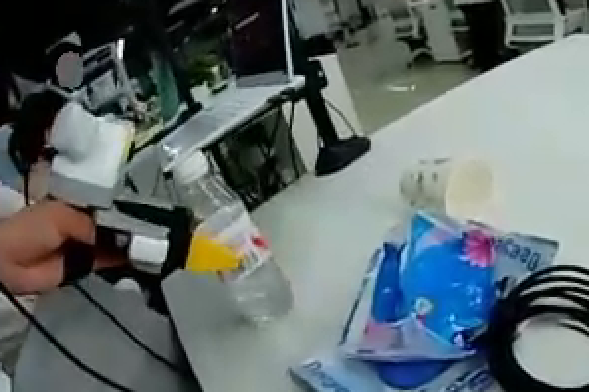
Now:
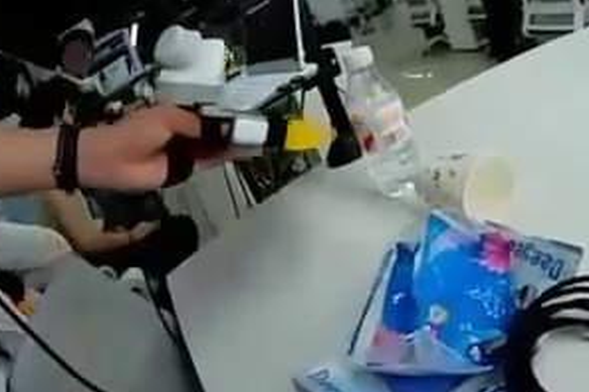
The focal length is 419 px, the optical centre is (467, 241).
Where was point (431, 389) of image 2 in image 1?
[418, 374]
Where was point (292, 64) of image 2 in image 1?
[281, 76]
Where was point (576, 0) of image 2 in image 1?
[556, 11]
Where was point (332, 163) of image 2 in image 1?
[320, 172]
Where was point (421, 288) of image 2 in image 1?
[407, 282]
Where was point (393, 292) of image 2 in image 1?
[381, 286]
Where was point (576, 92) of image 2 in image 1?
[554, 99]
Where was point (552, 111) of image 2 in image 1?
[531, 118]
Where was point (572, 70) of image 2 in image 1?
[551, 78]
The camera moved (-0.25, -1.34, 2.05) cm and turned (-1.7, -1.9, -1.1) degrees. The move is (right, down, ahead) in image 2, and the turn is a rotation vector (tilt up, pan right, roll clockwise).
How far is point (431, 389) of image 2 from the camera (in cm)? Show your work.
In image 1: (418, 374)
Lens distortion: too large to triangulate
Estimated depth ≈ 26.3 cm
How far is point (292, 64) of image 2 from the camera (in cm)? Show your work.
In image 1: (281, 76)
Lens distortion: too large to triangulate
Estimated depth ≈ 56.1 cm
